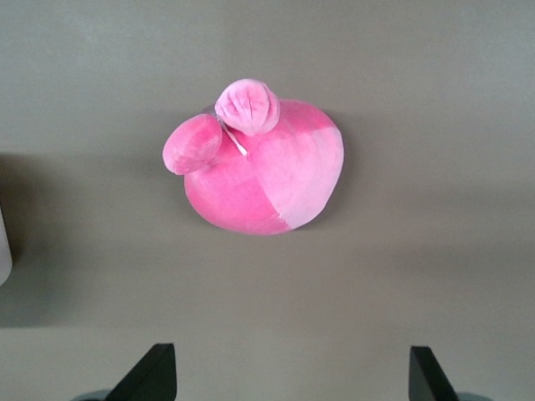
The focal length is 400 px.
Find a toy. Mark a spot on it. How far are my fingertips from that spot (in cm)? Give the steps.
Where the fingertips would meet: pixel (297, 356), depth: about 16.4 cm
Toy: pixel (257, 158), depth: about 37.6 cm
Forward = object depth - fingertip depth = 37.6 - 16.4 = 21.2 cm
Right of the fingertips: about -5.1 cm
Down from the fingertips: about -10.9 cm
Straight-line distance = sqrt(forward^2 + right^2 + down^2) = sqrt(21.2^2 + (-5.1)^2 + (-10.9)^2) = 24.4 cm
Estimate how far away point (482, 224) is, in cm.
56.0
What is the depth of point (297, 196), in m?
0.416
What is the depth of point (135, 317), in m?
0.589
